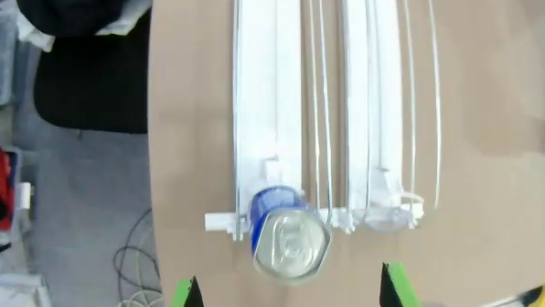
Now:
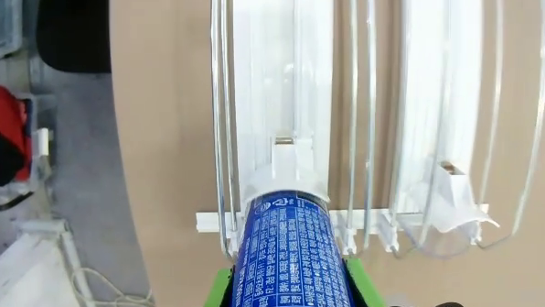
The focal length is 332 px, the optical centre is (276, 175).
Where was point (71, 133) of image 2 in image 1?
[52, 189]
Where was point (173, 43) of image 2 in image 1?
[196, 91]
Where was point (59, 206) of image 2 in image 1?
[36, 261]
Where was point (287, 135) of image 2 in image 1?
[273, 153]
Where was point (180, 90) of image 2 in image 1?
[199, 123]
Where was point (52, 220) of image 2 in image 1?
[28, 274]
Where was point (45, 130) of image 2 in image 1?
[27, 184]
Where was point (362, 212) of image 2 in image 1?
[326, 209]
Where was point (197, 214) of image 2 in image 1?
[206, 216]
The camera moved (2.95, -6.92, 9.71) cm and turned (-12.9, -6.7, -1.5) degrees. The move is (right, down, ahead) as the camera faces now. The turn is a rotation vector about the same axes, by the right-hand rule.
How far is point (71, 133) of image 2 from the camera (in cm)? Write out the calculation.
Match in image 1: (52, 189)
Lens distortion: too large to triangulate
Depth by eye ~ 116.4 cm
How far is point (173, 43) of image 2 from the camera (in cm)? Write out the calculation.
Match in image 1: (196, 91)
Lens distortion: too large to triangulate
Depth by eye ~ 21.2 cm
